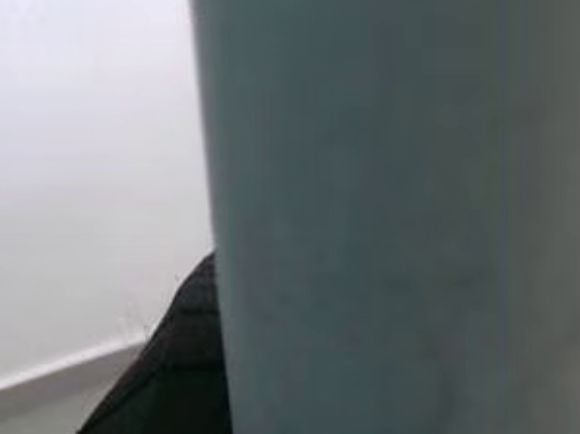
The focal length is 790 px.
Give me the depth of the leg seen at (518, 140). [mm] about 51 millimetres
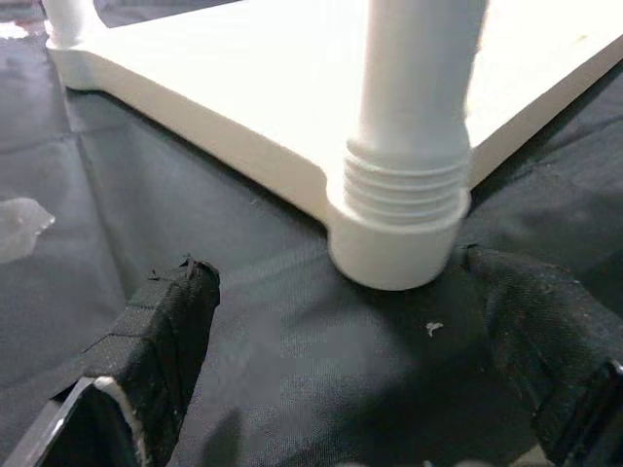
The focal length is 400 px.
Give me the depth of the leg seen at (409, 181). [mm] about 126 millimetres
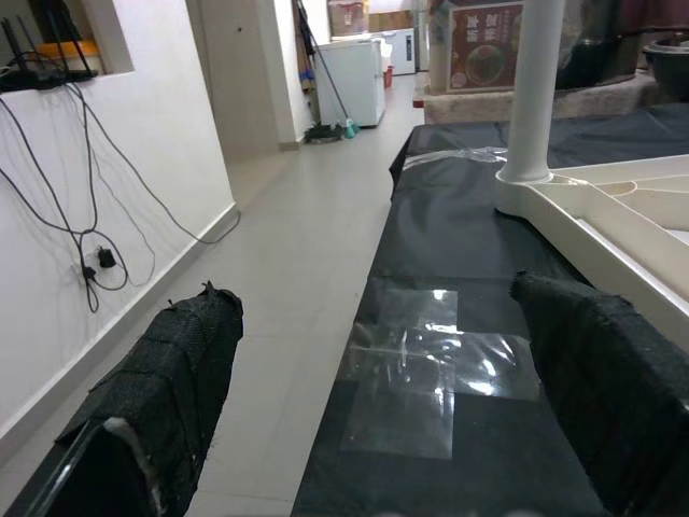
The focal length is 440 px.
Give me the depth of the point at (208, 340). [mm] about 82 millimetres
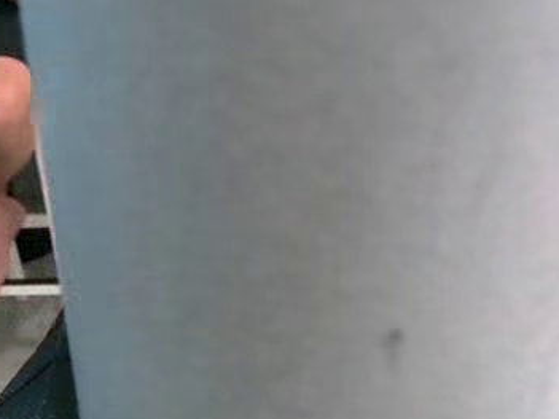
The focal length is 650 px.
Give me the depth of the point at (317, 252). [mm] about 51 millimetres
